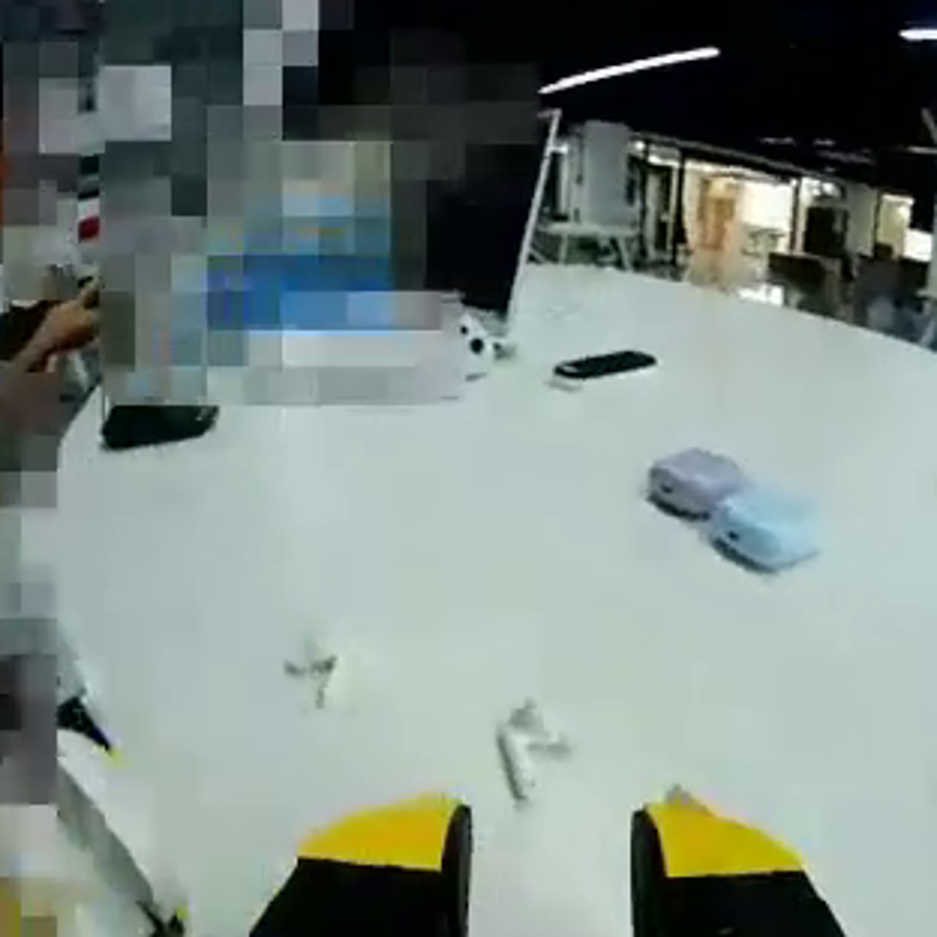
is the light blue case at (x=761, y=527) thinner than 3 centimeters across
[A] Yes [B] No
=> [B]
